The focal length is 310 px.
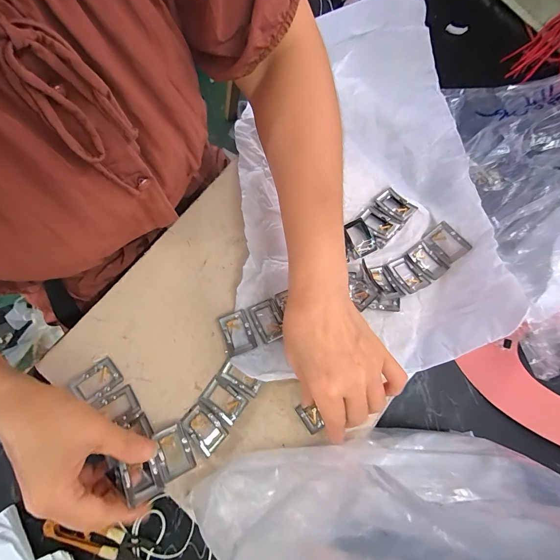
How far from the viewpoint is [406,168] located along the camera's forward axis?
15.54 inches

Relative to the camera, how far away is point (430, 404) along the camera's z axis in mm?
344

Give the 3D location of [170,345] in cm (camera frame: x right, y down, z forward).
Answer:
(-11.2, 6.6, 31.1)

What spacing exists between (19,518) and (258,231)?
1.176 feet

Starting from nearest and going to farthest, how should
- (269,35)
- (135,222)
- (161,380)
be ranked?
(269,35)
(135,222)
(161,380)

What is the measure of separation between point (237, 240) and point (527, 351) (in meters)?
0.31

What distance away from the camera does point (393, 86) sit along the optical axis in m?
0.45

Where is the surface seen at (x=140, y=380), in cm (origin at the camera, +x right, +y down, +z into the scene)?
(-13.9, 9.9, 30.0)

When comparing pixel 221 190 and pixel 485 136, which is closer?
pixel 221 190

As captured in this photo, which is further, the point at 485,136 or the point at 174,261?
the point at 485,136

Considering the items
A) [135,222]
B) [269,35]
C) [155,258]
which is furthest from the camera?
[155,258]

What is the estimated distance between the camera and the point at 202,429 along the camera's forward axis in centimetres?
29.0

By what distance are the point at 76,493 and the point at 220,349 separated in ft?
0.50

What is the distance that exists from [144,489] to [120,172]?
9.97 inches

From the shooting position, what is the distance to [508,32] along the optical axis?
1.598 ft

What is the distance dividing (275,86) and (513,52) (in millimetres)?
448

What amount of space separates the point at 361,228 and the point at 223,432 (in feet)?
0.83

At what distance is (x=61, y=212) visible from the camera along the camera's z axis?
7.96 inches

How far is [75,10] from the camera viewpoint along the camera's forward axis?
149 millimetres

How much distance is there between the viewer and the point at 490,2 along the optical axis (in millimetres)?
500

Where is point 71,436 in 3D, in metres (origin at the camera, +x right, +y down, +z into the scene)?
(-0.154, 0.115, 0.222)

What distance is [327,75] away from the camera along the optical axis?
0.854 ft
